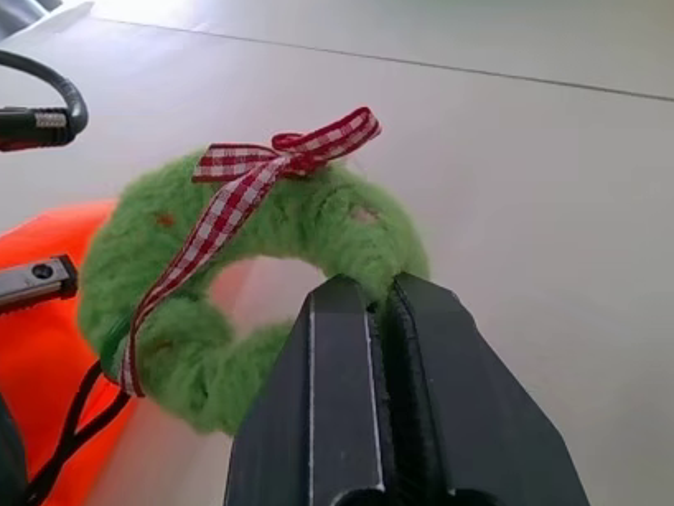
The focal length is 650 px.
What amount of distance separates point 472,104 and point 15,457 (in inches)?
9.55

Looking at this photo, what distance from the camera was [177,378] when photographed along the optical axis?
0.107 meters

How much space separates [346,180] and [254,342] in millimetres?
32

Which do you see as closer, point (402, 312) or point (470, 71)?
point (402, 312)

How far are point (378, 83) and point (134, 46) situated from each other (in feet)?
0.879

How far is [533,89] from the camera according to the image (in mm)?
305

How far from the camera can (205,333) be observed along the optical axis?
0.362 ft

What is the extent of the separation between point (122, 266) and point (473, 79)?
250 millimetres

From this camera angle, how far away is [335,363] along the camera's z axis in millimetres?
71

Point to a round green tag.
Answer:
(251, 297)

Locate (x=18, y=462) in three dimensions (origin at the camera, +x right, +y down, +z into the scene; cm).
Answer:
(-8.0, 5.3, 15.8)

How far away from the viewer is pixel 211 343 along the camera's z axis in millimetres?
110

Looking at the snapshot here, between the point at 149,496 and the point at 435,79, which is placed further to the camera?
the point at 435,79

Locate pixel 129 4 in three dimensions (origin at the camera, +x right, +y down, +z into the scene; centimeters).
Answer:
(-19.9, -23.9, 61.4)

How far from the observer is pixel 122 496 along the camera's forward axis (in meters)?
0.202

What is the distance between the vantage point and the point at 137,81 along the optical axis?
470mm

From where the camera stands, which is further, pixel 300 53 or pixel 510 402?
pixel 300 53

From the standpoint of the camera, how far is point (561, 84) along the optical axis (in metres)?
0.301
